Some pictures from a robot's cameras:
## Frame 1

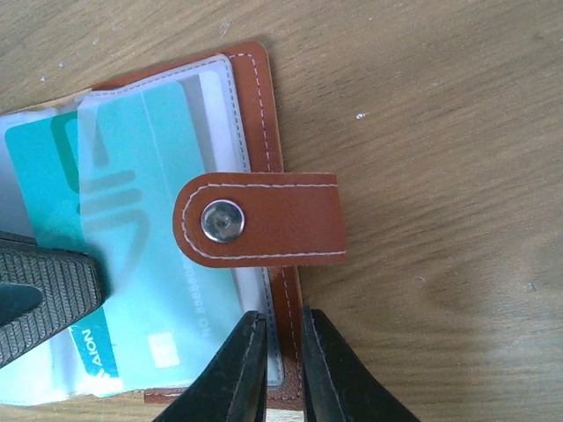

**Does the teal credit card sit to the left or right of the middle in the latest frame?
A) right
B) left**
B

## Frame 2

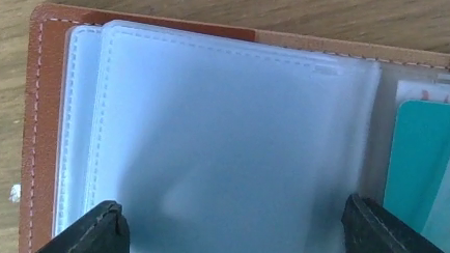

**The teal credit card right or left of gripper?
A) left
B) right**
B

